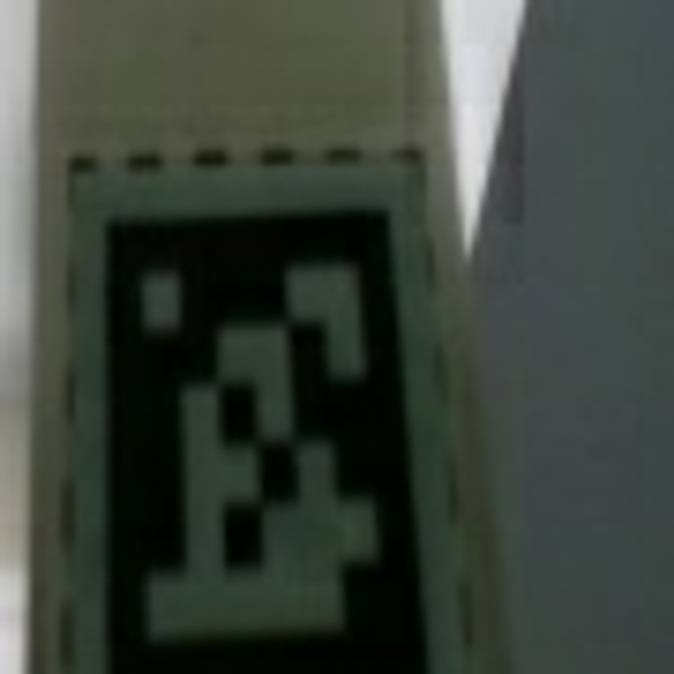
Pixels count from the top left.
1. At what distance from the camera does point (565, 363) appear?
Its depth is about 26.2 cm.
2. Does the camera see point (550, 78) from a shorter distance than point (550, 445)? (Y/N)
Y.
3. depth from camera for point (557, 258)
It's 24.8 cm away.
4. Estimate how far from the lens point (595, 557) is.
29.1 cm, roughly.
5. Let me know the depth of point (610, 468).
27.8 cm.
